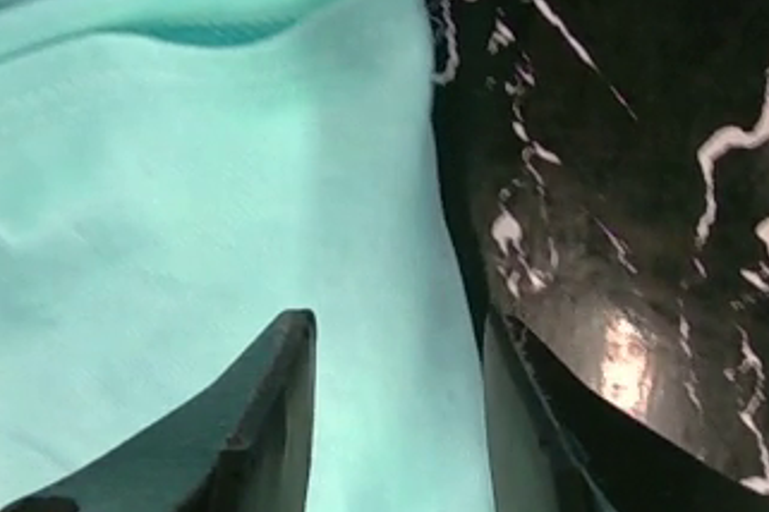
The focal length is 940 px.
Operator: pointing line of jaws within 4.2 centimetres of the mint cloth at (32,37)
Answer yes or no.
Robot: no
Operator: What distance along the pointing axis separates the jaws from the mint cloth at (32,37)? Answer in cm.
Robot: 5.7 centimetres
